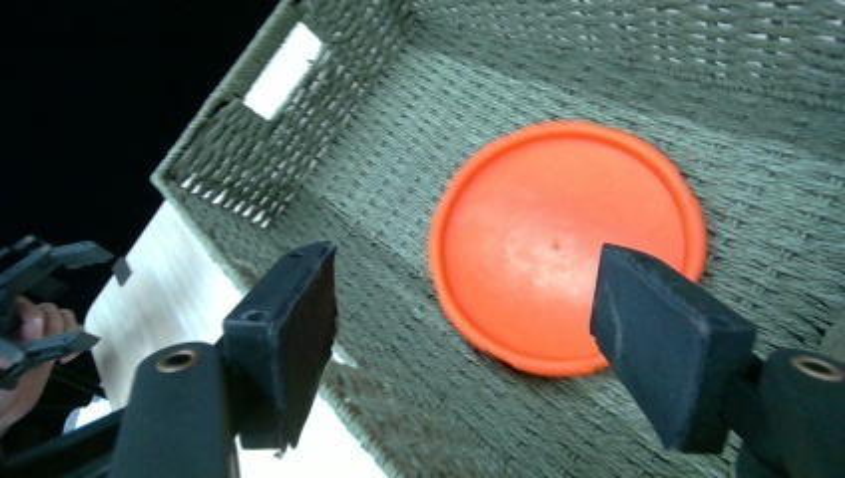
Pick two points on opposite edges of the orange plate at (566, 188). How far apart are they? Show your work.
True span ≈ 15.0 cm
Opposite edges: (463, 334), (656, 149)
Span in the image = √((656 − 463)² + (334 − 149)²) = 267 px
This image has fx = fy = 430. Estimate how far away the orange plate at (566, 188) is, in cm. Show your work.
Depth = focal length × true span ÷ span in the image = 430 × 15.0 ÷ 267 = 24.2 cm
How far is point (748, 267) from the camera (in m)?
0.212
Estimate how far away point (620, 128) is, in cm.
27.1
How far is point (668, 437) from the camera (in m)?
0.074
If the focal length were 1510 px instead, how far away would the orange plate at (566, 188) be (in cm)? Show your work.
Depth = focal length × true span ÷ span in the image = 1510 × 15.0 ÷ 267 = 84.8 cm
